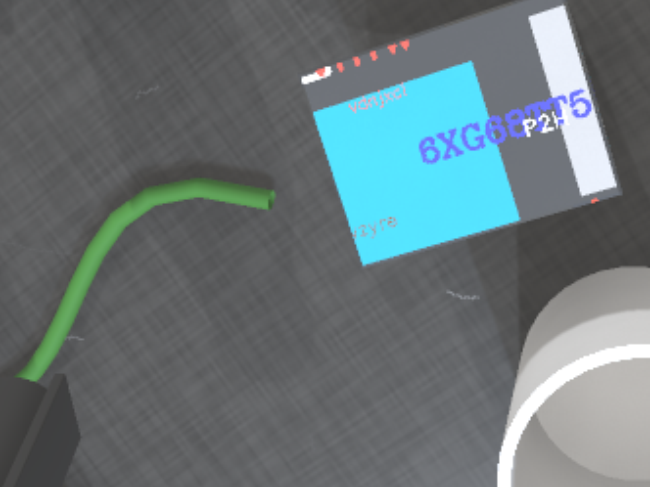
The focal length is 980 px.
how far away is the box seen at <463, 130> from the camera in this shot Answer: It's about 21.3 centimetres away.
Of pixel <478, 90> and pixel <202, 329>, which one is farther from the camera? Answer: That would be pixel <202, 329>.
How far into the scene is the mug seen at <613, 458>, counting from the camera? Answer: About 29.4 centimetres from the camera.
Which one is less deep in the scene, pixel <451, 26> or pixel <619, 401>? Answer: Pixel <451, 26>.
